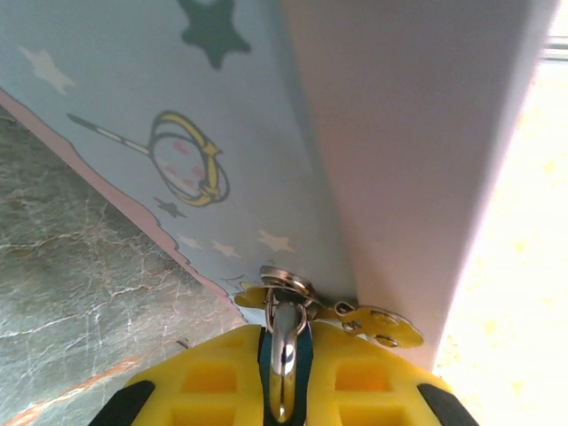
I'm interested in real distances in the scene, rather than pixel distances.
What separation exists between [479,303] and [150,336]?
1.975 ft

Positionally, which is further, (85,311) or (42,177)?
(85,311)

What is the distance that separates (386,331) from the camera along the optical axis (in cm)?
7.8

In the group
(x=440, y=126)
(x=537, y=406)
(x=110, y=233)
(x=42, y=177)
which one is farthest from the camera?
(x=537, y=406)

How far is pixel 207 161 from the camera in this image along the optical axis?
0.182 feet

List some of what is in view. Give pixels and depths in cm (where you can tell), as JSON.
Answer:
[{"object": "golden key", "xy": [382, 324], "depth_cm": 7.6}, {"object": "key ring", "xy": [284, 282]}, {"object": "padlock", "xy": [306, 362], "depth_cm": 7.0}, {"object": "pastel tin", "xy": [223, 116], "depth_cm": 4.7}]

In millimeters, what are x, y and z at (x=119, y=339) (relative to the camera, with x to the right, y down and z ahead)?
(-57, 45, 123)

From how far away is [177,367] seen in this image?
6.8 centimetres

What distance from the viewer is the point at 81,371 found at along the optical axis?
0.374 ft

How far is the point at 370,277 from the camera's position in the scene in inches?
2.63

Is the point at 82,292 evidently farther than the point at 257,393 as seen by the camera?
Yes

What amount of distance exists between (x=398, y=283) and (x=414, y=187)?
2.5cm

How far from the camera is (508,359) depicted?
551 millimetres

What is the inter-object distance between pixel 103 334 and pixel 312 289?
0.080 m

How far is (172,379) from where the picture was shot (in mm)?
65

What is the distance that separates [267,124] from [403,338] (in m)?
0.058

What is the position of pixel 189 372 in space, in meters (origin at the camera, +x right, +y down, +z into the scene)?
(-0.017, 0.031, 0.067)

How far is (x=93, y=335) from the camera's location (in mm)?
114
